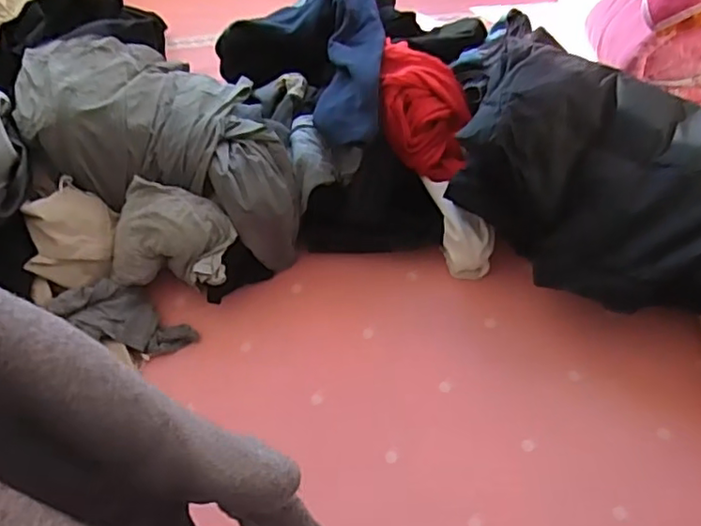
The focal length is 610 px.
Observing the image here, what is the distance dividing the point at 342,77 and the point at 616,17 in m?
0.58

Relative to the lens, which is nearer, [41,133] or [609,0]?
[41,133]

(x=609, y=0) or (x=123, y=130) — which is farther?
(x=609, y=0)

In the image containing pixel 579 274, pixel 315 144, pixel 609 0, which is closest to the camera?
pixel 579 274

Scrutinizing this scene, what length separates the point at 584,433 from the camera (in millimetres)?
934

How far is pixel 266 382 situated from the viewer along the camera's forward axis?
102.8 cm

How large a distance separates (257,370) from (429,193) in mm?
420

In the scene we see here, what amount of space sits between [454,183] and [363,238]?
0.639ft

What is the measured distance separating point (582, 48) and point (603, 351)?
0.69 meters

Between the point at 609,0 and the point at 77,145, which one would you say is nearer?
the point at 77,145

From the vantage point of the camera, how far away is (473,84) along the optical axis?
43.09 inches

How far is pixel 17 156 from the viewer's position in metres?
1.00

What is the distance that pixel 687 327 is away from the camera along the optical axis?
3.186ft

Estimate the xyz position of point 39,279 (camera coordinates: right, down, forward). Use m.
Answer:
(-0.504, 0.027, 1.026)

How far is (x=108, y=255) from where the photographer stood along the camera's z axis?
1.05 metres

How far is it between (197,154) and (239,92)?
17.9cm

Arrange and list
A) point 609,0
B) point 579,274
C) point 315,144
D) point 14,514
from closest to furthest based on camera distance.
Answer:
point 14,514 → point 579,274 → point 315,144 → point 609,0

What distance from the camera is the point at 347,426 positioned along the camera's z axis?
984 mm

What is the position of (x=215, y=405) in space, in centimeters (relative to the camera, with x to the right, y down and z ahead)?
(-21.9, 23.1, 100.9)

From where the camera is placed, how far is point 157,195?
3.395 feet

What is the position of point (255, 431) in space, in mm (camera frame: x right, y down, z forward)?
(-151, 270, 992)

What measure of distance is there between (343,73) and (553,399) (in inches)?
25.81

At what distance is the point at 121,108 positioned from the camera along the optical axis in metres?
1.00
